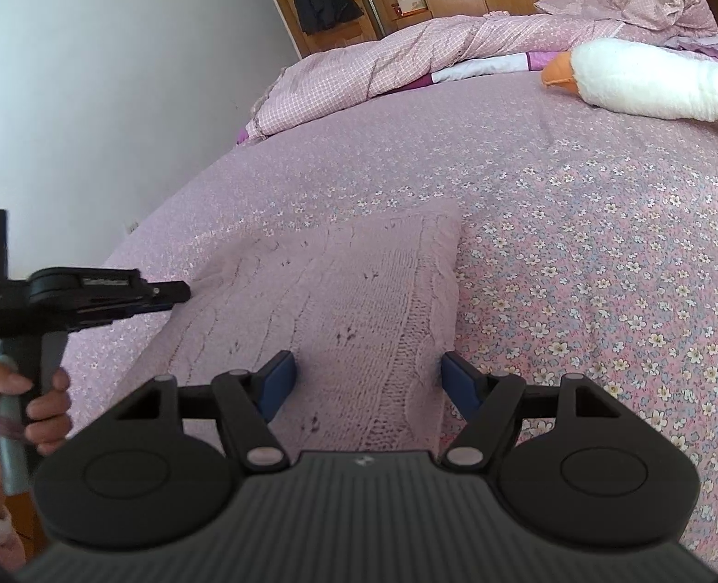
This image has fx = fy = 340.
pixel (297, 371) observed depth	0.143 m.
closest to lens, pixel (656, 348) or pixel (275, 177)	Pixel (656, 348).
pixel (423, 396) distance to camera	0.123 m.
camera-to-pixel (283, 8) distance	2.477 m.
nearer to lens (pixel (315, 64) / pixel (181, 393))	Pixel (181, 393).
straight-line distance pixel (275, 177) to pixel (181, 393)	0.561 m.
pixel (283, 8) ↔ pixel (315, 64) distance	2.495 m.
